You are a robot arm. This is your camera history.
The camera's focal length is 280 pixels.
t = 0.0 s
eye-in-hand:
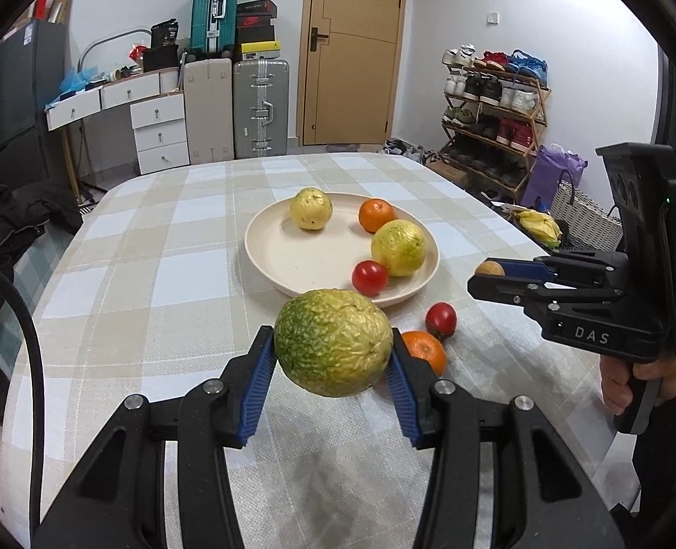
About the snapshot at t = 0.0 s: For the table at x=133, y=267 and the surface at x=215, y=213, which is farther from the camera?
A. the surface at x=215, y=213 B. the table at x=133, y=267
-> A
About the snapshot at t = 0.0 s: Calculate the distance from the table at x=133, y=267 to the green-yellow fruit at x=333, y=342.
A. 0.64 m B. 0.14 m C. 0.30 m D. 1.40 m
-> C
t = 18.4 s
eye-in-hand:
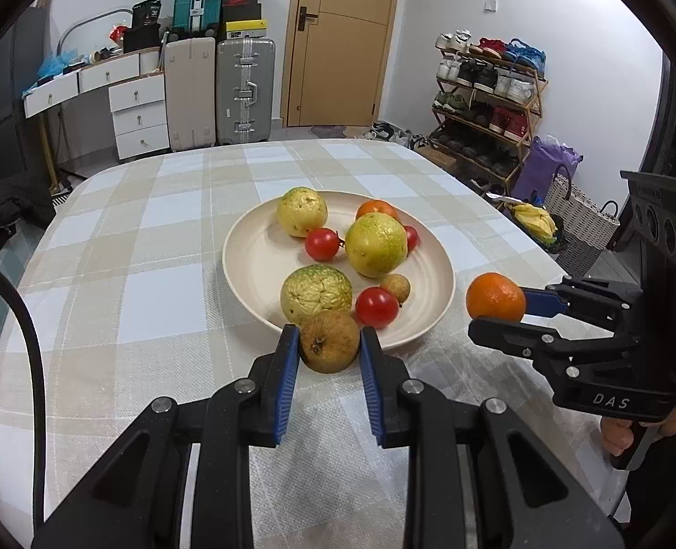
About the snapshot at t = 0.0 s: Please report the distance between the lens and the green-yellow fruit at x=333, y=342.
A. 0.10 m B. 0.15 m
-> A
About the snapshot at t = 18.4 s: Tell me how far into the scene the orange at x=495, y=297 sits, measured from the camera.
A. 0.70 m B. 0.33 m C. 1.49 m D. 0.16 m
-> D
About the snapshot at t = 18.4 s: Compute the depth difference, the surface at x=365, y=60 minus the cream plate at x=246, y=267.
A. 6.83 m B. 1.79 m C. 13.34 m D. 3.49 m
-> B
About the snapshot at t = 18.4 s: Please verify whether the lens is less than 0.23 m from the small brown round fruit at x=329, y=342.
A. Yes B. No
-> A
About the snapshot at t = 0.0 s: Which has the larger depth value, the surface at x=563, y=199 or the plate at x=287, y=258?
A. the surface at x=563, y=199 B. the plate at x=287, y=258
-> A
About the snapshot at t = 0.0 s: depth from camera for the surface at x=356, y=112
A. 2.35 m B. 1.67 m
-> A
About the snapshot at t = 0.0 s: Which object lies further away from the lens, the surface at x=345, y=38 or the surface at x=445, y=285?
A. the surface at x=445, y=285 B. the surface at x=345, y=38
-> B
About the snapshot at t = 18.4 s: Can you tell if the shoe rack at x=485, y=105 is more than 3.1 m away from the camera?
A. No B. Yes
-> A
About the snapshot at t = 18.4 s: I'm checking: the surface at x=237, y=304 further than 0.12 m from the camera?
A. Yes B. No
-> A
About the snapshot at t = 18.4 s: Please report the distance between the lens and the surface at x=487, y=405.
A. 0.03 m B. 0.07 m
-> B
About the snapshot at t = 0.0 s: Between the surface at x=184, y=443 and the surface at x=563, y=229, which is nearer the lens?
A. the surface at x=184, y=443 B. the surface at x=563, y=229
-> A
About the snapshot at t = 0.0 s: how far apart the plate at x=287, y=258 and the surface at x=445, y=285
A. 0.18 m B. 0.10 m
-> A
